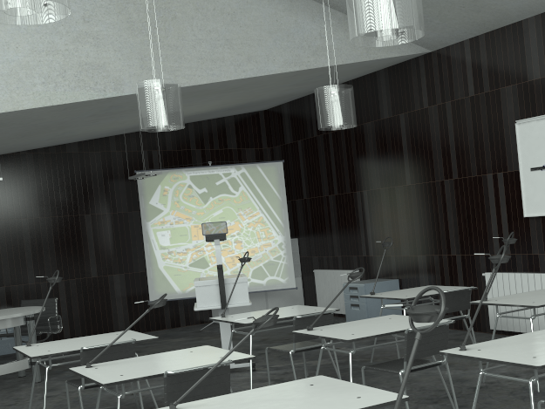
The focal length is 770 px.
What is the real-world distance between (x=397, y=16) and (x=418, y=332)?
1.91 meters

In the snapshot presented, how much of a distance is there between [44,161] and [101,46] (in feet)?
13.3

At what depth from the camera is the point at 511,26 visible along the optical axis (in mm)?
7906

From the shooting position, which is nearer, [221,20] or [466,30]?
[221,20]

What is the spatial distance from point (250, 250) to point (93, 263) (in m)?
2.21

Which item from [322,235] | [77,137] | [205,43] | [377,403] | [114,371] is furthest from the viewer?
[322,235]

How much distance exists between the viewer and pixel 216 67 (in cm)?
761

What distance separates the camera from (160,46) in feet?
24.1

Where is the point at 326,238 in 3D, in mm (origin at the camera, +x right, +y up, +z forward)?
(785, -494, 11173)

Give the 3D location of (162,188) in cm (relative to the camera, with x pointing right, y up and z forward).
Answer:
(-149, 21, 1067)

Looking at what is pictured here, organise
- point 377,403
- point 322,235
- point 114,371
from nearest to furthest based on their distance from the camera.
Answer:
point 377,403
point 114,371
point 322,235

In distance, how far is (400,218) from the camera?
9.64 meters

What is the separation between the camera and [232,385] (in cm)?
692

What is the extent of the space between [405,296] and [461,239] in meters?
2.04

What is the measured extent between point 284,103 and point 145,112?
5982 millimetres

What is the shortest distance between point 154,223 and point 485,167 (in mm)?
4593

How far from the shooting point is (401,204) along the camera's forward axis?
31.5 ft

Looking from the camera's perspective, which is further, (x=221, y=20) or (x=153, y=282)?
(x=153, y=282)

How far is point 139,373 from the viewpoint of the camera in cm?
424

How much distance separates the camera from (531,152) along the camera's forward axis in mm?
7686

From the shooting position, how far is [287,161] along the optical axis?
11996 mm

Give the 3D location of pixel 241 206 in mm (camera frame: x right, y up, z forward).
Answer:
(-430, -27, 10733)

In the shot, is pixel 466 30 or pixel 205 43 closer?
pixel 205 43
